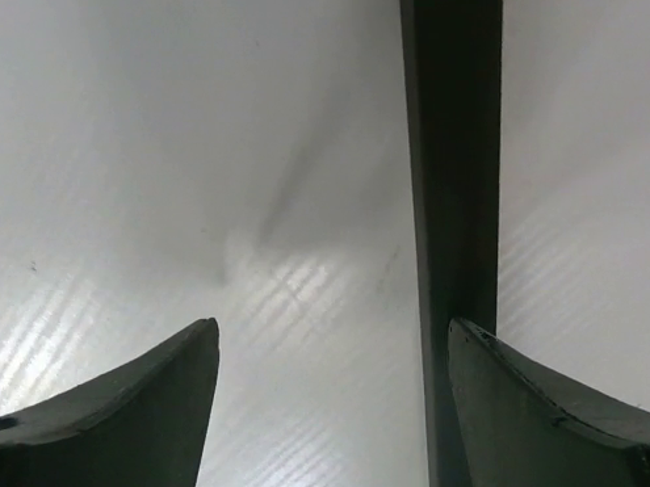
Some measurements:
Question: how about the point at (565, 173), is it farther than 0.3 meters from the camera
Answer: Nope

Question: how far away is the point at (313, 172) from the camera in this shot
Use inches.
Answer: 5.9

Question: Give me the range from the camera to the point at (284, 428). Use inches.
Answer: 7.5

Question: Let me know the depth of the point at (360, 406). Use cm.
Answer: 18.6

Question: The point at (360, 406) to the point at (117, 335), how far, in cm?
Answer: 8.9

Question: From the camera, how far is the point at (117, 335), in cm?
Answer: 17.2

